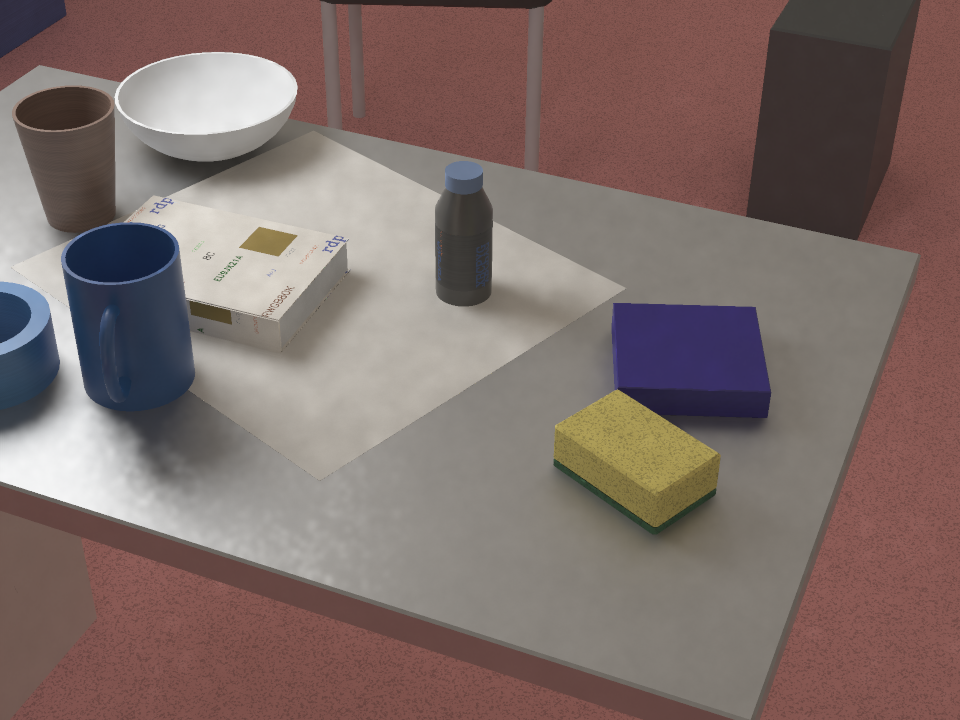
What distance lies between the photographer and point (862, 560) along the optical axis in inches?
89.08

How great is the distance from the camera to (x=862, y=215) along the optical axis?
2.945 metres

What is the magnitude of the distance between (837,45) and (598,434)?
6.199 feet

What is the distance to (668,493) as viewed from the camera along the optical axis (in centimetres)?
102.5

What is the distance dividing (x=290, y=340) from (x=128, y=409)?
0.143 metres

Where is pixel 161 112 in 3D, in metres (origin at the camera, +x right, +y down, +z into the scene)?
(-0.309, -0.240, 1.493)

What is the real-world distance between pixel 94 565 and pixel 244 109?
0.971 m

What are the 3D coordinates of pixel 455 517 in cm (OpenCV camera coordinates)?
(-1.7, 10.8, 105.4)

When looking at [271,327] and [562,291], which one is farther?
[562,291]

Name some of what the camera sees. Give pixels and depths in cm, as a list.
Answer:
- bottle (463, 237): 121.8 cm
- box (691, 359): 115.9 cm

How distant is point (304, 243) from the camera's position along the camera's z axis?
1274mm

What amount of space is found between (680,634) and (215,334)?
0.461 m

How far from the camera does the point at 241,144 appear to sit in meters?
1.404

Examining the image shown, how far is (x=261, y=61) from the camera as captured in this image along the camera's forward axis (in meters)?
1.504

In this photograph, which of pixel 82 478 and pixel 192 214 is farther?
pixel 192 214

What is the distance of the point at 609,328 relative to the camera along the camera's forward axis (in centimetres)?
123.5

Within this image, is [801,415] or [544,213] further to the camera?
[544,213]

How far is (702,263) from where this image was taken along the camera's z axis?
131.3 centimetres
